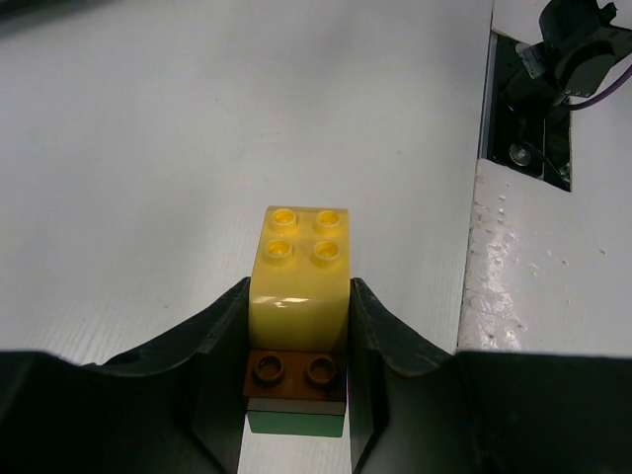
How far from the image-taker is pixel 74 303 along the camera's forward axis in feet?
0.96

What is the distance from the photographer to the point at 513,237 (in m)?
0.41

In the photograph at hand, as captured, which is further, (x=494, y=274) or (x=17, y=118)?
(x=494, y=274)

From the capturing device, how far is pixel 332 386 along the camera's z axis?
0.377 ft

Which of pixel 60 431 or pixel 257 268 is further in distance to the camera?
pixel 257 268

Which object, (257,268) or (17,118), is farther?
(17,118)

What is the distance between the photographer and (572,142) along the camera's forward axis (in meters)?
0.48

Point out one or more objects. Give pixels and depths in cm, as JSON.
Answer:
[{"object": "yellow brick", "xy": [299, 272], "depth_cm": 12.3}, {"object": "brown plate", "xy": [296, 372], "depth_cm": 11.8}]

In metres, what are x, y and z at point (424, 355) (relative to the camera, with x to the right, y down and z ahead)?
(0.022, 0.022, 0.077)

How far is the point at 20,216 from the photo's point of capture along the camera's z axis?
0.990ft

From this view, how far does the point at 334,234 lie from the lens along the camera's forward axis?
0.447 ft

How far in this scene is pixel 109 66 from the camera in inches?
14.15

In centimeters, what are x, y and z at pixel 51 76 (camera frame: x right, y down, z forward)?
(-23.4, -15.0, 34.3)

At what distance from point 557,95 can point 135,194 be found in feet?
1.47

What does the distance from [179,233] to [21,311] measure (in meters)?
0.13

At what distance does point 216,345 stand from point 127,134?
320mm

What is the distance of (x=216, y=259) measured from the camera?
33.0 cm

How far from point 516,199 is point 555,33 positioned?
0.17m
